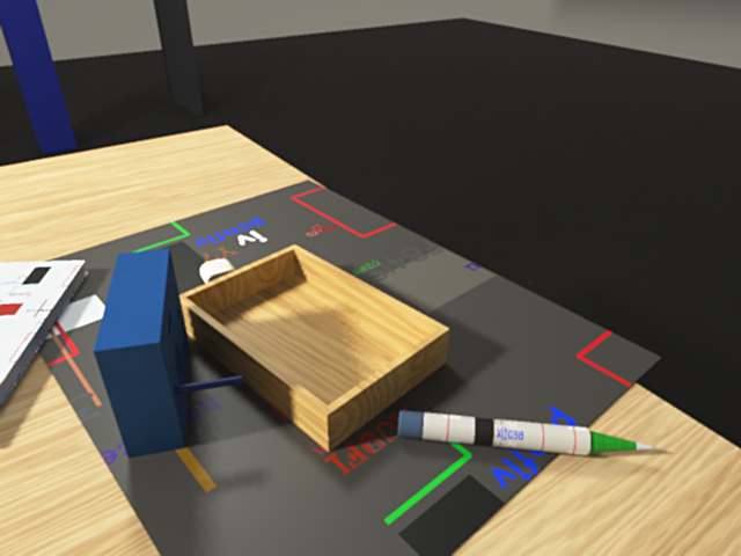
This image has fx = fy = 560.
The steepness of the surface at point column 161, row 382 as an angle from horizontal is 90 degrees.
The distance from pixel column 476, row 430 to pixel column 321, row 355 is 12 cm.
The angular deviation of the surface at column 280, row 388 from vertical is 1 degree.
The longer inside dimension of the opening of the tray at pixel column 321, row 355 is 15 cm.
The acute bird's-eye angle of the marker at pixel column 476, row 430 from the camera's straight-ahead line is 84 degrees.
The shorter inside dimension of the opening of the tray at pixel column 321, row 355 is 10 cm.
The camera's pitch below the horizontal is 32 degrees.
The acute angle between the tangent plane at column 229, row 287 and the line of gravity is 0 degrees.
